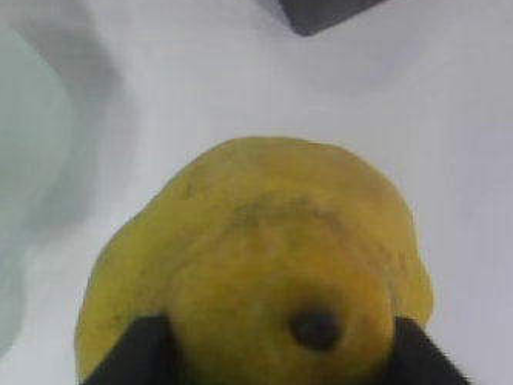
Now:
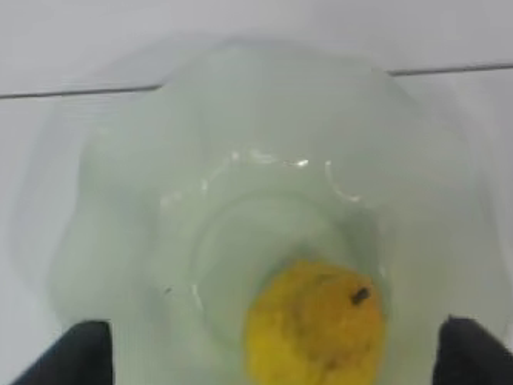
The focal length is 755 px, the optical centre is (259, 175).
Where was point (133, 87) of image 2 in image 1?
out of view
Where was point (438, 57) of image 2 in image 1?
out of view
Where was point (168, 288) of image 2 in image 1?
out of view
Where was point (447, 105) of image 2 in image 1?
out of view
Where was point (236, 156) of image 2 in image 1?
out of view
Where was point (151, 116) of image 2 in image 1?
out of view
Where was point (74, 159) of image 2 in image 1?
out of view
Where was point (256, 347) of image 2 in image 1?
out of view
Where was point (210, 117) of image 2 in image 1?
out of view
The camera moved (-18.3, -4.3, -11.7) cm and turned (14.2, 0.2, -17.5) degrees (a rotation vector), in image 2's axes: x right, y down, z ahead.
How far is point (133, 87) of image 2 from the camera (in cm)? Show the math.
Match in image 1: out of view, so can't triangulate
Depth ~ 42.2 cm
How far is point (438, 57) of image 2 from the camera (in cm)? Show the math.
Match in image 1: out of view, so can't triangulate
Depth ~ 44.8 cm
